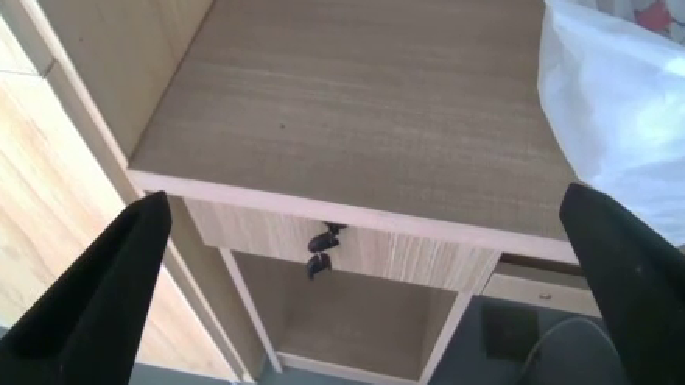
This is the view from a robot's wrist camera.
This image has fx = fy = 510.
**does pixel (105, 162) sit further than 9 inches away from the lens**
yes

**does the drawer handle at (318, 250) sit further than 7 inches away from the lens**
yes

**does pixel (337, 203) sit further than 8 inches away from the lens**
yes

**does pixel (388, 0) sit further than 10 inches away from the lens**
yes

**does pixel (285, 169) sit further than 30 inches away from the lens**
no

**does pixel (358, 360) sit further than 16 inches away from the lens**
yes

